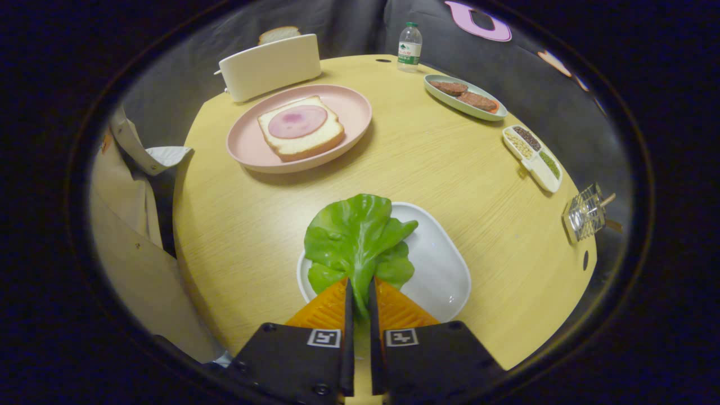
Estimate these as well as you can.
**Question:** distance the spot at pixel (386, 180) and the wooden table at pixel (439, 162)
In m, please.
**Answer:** 0.084

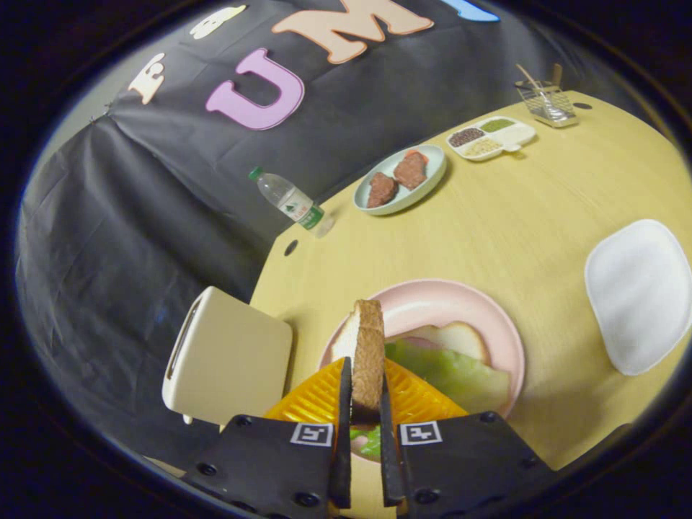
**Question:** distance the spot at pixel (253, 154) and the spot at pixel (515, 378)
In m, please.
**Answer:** 0.812

